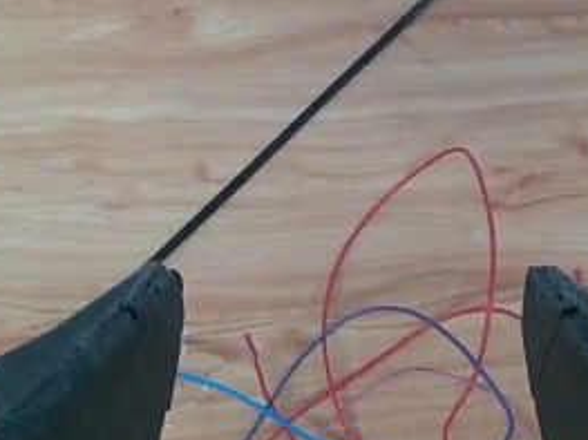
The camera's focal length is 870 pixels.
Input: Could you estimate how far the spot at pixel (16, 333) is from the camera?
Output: Estimated at 36.9 centimeters.
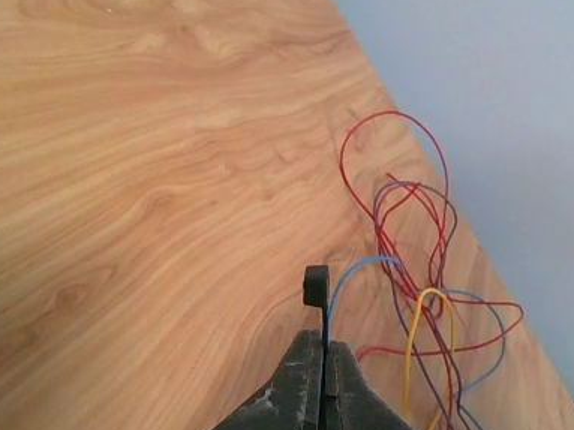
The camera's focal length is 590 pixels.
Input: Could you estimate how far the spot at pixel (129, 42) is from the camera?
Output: Estimated at 26.1 centimeters.
